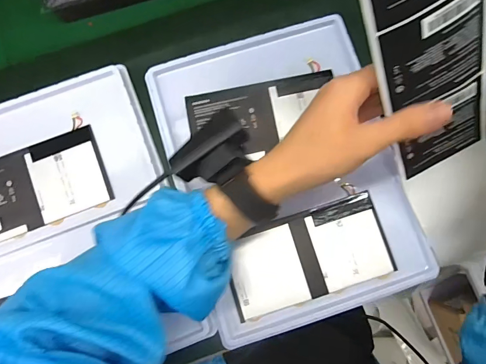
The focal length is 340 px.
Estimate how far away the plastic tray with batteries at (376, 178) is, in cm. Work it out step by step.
Endpoints: (243, 40), (331, 314)
Physical size ≈ 32.2 cm
Apparent size = √((331 − 243)² + (314 − 40)²) = 288 px
Distance from the camera = focal length × physical size ÷ apparent size = 340 × 32.2 ÷ 288 = 38.0 cm
